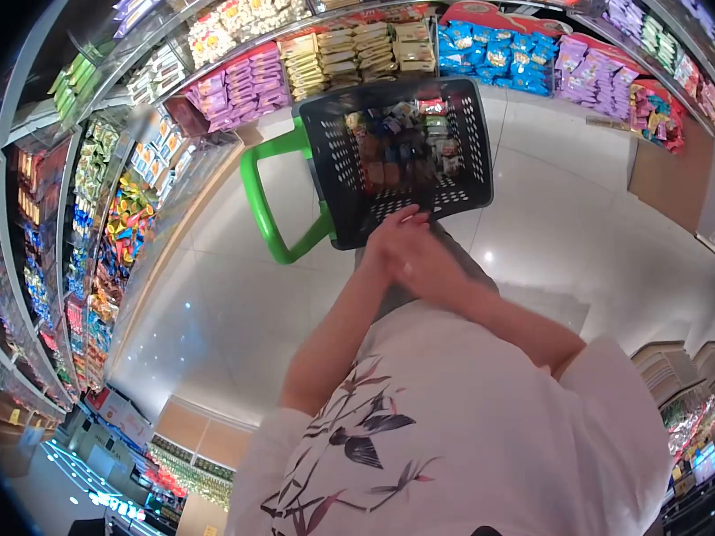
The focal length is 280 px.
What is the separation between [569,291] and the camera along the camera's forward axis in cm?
140.9

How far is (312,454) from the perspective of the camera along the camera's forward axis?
0.578ft

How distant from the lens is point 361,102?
2.397 ft

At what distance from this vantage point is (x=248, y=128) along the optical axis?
40.41 inches

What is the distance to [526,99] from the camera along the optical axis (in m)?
0.85

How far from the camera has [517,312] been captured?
1.103ft

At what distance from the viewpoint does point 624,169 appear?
83.9 centimetres

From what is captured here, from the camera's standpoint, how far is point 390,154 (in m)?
0.89

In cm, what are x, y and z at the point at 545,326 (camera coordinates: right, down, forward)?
(27.0, 8.4, 32.1)

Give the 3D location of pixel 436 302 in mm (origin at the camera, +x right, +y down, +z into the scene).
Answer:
(113, 50, 380)

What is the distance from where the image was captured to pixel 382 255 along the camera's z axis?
39.0 centimetres
